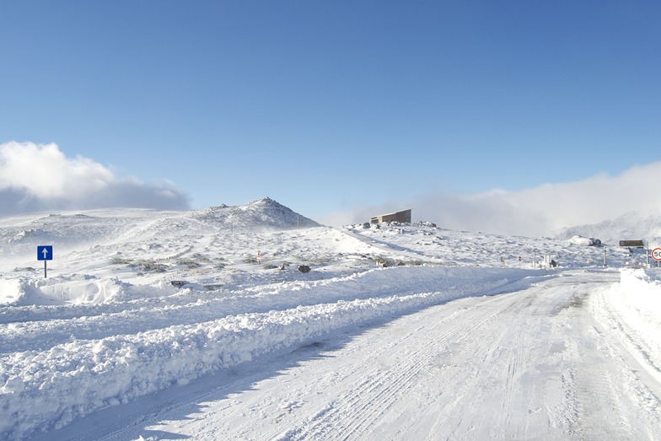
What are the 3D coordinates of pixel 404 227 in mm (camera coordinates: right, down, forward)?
(12241, 1119, 70125)

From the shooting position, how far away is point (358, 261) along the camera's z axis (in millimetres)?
34125

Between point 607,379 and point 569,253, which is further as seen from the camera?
point 569,253

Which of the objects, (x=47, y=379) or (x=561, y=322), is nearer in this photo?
(x=47, y=379)

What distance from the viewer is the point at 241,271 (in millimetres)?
25812

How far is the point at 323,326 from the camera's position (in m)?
10.1

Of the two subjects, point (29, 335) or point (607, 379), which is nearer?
point (607, 379)

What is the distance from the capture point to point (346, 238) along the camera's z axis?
56.4 m

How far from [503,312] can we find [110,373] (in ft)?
37.0

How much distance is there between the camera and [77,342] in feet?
25.0

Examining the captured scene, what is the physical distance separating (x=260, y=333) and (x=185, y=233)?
6493cm

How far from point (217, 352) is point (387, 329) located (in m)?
4.45

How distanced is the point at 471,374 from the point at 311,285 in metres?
11.4

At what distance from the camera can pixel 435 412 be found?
16.9 feet

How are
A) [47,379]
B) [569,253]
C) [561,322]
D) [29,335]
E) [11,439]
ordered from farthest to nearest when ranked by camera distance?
[569,253]
[561,322]
[29,335]
[47,379]
[11,439]

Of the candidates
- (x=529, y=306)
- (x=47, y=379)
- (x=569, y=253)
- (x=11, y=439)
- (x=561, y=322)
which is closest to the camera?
(x=11, y=439)

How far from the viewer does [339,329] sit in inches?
405

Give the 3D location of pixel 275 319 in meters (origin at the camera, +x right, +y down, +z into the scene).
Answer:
(-1.31, 2.34, 10.02)

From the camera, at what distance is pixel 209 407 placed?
17.5 ft

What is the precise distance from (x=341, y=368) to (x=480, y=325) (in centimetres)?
551

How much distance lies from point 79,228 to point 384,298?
236 ft

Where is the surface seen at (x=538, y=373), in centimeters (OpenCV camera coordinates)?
(330, 244, 671)

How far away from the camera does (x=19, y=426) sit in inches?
186
